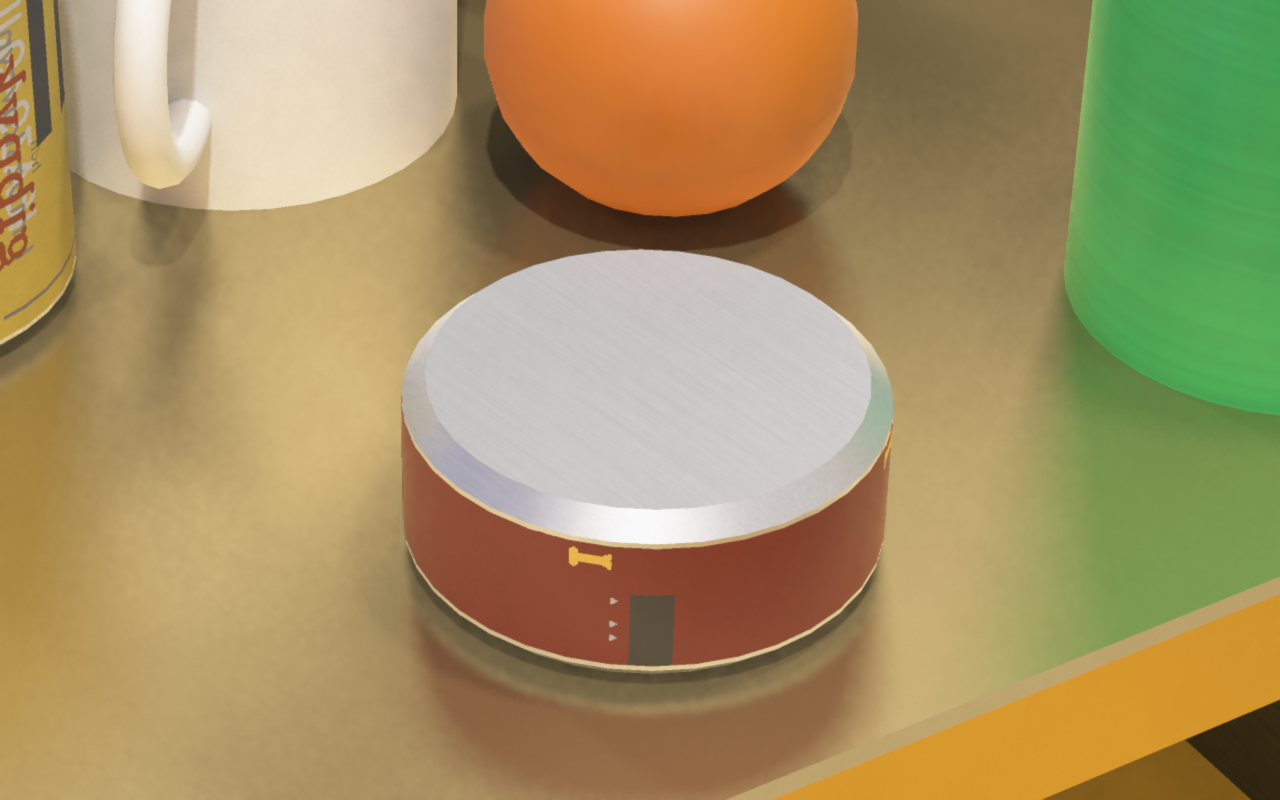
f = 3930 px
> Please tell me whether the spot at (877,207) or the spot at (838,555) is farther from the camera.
the spot at (877,207)
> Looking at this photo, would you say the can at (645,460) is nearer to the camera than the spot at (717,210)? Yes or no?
yes
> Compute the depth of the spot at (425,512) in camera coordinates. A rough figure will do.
67 cm
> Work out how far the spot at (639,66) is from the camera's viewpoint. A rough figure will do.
74 cm
